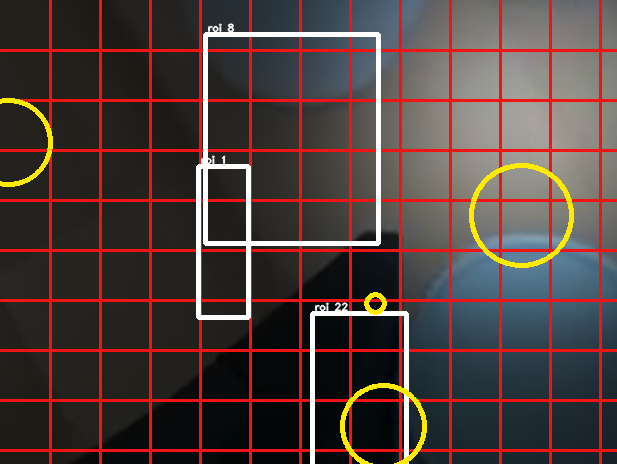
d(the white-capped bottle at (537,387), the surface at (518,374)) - 0.002 meters
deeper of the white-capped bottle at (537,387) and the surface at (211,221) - the surface at (211,221)
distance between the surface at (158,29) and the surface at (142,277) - 0.056 meters
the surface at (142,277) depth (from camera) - 0.197 meters
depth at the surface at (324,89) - 0.148 meters
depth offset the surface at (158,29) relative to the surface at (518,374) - 0.066 meters
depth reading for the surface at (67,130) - 0.199 meters
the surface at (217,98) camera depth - 0.156 meters
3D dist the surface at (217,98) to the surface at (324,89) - 0.018 meters
